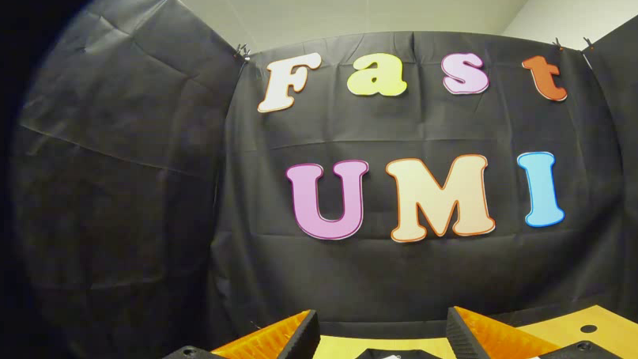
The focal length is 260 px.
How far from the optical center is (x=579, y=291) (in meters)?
0.38

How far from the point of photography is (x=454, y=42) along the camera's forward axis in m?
0.78

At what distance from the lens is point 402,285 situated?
26.49 inches

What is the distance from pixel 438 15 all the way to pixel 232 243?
99.55 inches

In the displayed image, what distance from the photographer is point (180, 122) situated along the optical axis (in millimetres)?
786

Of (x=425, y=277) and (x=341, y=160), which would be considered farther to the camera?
(x=341, y=160)

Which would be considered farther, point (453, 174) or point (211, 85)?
point (211, 85)

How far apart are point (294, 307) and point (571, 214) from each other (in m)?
1.01

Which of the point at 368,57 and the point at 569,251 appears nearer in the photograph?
the point at 569,251

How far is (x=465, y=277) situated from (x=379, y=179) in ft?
1.46

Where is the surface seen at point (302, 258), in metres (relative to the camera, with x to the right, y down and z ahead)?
(-0.066, 0.299, 0.815)

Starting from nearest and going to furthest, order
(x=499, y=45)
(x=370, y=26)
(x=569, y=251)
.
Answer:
(x=569, y=251)
(x=499, y=45)
(x=370, y=26)

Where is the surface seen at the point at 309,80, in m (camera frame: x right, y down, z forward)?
(-0.060, -0.466, 0.977)

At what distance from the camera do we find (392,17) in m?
1.81

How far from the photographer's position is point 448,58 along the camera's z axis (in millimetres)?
769

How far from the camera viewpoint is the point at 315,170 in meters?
0.86

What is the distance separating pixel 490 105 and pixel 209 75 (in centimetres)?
109.9

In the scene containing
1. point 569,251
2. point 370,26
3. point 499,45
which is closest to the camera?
point 569,251

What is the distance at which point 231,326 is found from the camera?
82.8cm

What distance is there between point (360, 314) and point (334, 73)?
1.01 meters

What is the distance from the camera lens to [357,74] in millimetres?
898

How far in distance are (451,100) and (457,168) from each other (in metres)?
0.29

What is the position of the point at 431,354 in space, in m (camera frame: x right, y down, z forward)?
(0.221, 0.455, 0.393)
